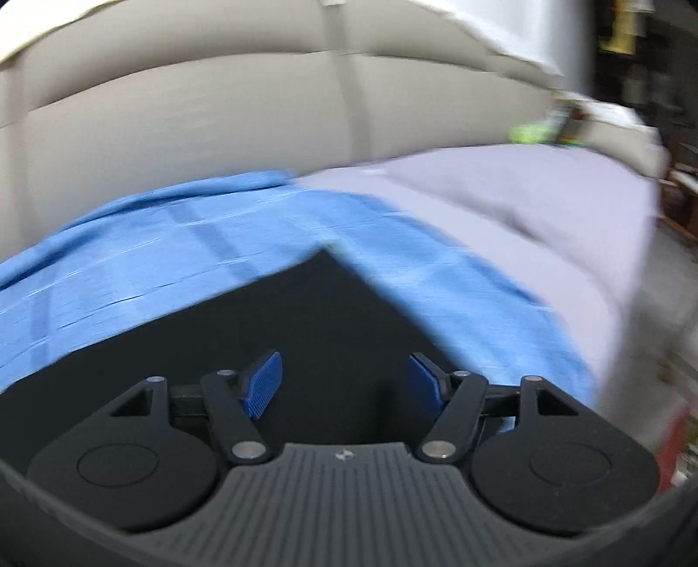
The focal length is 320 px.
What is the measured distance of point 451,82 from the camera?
2.420ft

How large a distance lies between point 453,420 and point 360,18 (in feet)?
2.58

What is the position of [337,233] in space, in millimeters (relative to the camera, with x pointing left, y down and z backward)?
(7, -44, -320)

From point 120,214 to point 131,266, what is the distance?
0.576 ft

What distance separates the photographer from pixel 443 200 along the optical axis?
18.73 inches

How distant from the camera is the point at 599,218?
455 mm

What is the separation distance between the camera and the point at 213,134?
0.45m

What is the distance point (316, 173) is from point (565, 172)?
1.951 feet

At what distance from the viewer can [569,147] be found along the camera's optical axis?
914 mm

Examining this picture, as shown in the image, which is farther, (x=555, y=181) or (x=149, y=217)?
(x=555, y=181)

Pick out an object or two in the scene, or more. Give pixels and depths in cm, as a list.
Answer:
- blue sheet (131, 270): 27.0 cm
- pants (323, 305): 23.6 cm
- pale lilac cloth (501, 205): 46.3 cm

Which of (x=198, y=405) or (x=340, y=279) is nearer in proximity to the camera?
(x=198, y=405)

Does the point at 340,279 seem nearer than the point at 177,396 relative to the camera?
No

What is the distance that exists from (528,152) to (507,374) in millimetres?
792

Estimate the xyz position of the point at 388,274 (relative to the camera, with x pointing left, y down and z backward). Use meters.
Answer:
(-0.036, -0.004, -0.268)

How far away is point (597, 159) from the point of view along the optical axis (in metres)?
0.84

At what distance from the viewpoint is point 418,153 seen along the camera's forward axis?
28.31 inches

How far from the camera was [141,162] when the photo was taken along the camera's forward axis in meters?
0.40
